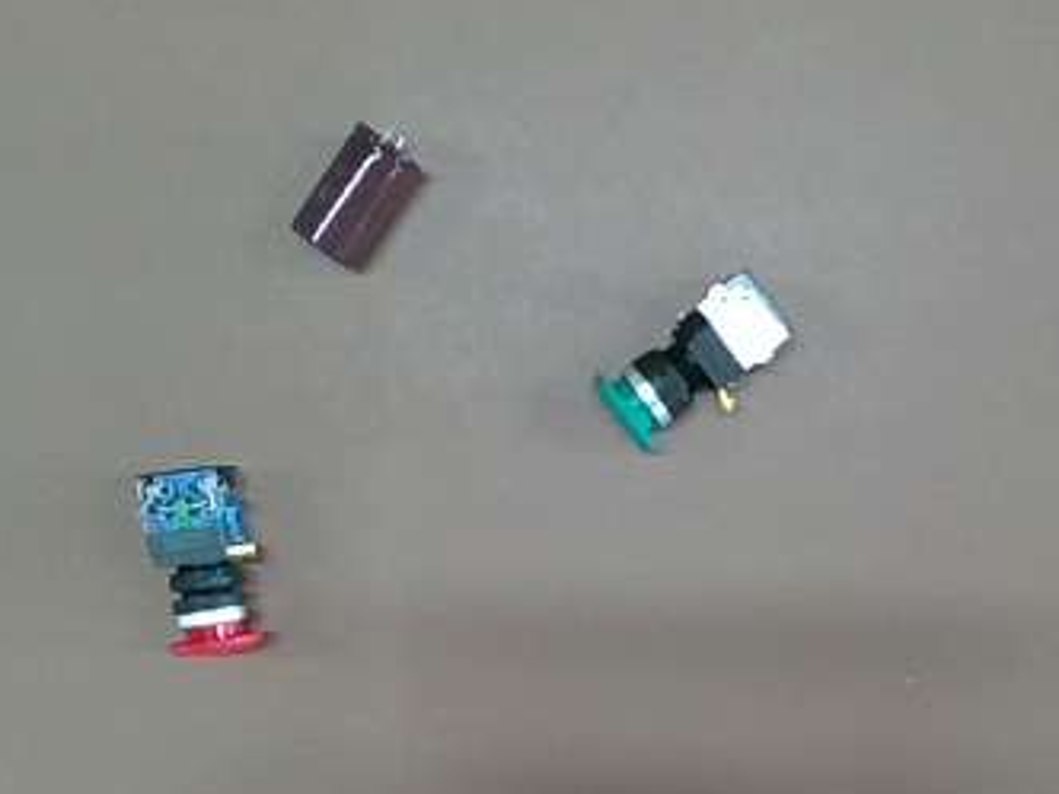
What's the distance from my viewpoint to the dark purple block?
49.3 centimetres.
Planning a pinch grasp on the dark purple block: how wide is it?
3.2 centimetres, roughly.
Next: overall length of the dark purple block.
Somewhere around 5.2 centimetres.
